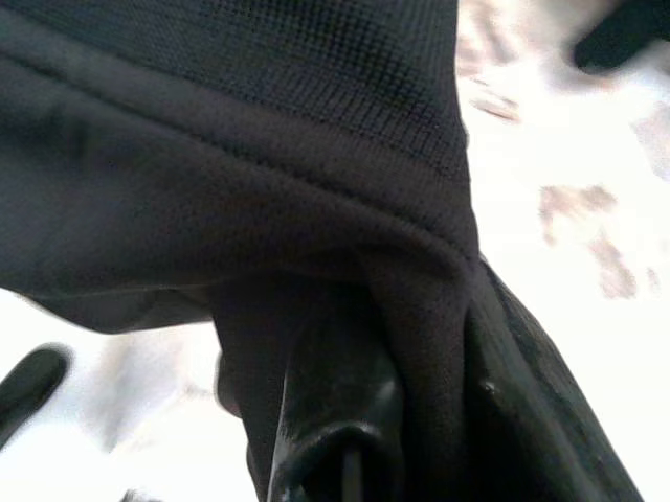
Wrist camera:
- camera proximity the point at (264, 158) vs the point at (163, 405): the point at (264, 158)
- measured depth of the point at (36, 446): 62 centimetres
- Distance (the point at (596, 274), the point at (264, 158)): 105 centimetres
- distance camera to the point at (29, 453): 62 centimetres
